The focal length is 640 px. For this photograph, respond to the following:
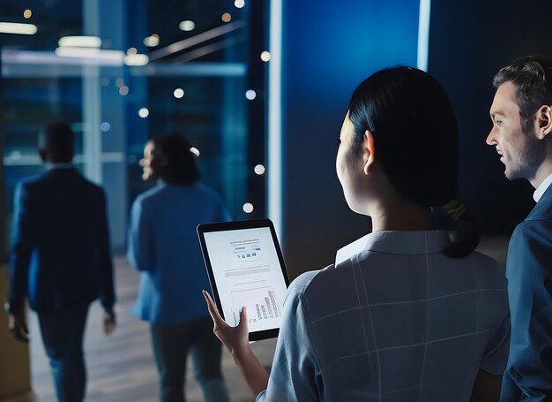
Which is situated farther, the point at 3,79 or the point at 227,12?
the point at 227,12

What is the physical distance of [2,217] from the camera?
8.38 ft

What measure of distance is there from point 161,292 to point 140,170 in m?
0.55

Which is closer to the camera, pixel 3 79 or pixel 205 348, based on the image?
pixel 3 79

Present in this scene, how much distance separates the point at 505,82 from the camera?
1700 millimetres

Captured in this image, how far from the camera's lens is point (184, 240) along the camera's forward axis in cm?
284

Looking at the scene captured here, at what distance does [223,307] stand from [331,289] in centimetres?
36

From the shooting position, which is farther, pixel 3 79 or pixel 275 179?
pixel 275 179

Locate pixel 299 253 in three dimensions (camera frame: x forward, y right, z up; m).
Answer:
(3.01, 0.11, -0.25)

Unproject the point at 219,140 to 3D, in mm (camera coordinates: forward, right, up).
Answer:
(3053, -272, 287)

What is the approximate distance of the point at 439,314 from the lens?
929 millimetres

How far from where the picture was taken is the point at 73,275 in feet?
8.71

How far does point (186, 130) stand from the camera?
2955 mm

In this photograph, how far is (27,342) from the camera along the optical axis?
2654 millimetres

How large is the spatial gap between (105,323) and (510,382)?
1891 millimetres

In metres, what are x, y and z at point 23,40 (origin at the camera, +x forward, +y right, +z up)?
(2.56, -1.01, 0.64)

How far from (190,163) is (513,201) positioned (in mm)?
1471

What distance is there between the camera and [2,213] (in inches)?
100

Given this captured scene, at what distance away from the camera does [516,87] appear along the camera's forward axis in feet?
5.40

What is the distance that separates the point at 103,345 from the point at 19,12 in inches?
57.5

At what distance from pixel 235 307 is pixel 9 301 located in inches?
67.7
